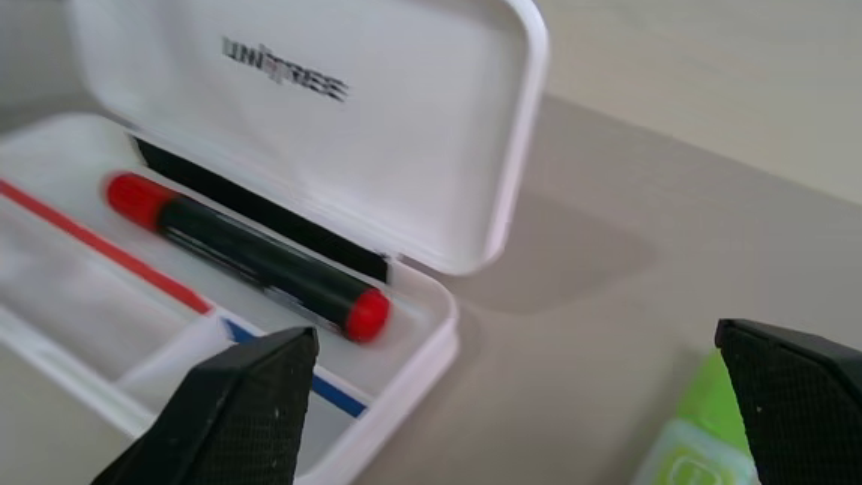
The red marker measures 17 millimeters across.
A straight line from the red marker at x=292, y=278 to the white hard-plastic pencil case at x=215, y=39 would be 86 millimeters long.
